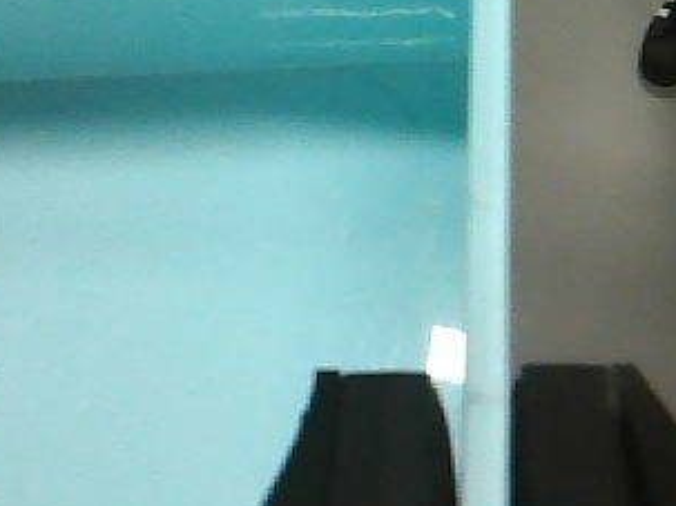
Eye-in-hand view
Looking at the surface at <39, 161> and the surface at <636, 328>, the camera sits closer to the surface at <39, 161>.
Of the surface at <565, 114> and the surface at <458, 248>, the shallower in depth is the surface at <458, 248>.
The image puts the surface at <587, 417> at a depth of 0.10 m.
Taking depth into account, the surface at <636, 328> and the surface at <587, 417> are 1.27 m apart.
